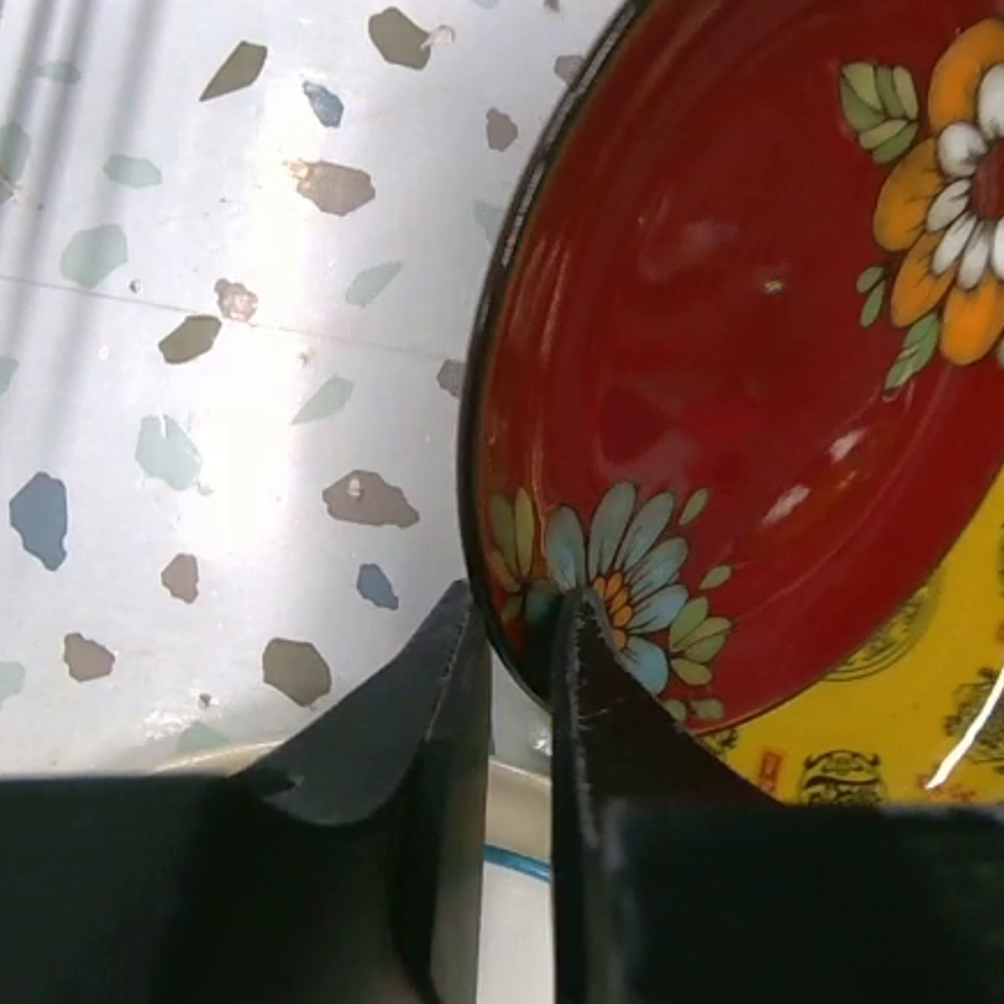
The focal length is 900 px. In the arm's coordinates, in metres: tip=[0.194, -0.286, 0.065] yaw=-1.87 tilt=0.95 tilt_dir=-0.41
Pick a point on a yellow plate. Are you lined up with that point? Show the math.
Yellow plate: at (986, 694)
Going straight down, the gripper lands at: (524, 606)
Offset right in the picture ≈ 0.115 m
Offset up in the picture ≈ -0.023 m
Picture right, in the arm's axes = (cos(yaw), sin(yaw)) = (cos(-1.87), sin(-1.87)) = (-0.295, -0.956)
Picture up, in the arm's axes = (-sin(yaw), cos(yaw)) = (0.956, -0.295)
Move = offset right × picture right + offset up × picture up = 0.115 × (-0.295, -0.956) + (-0.023) × (0.956, -0.295) = (-0.056, -0.103) m
Target = tip + move = (0.194, -0.286) + (-0.056, -0.103) = (0.138, -0.389) m
Length of the move = √((-0.056)² + (-0.103)²) = 0.117 m
Lined up (within 0.02 m)? 0.117 ≥ 0.02, so no
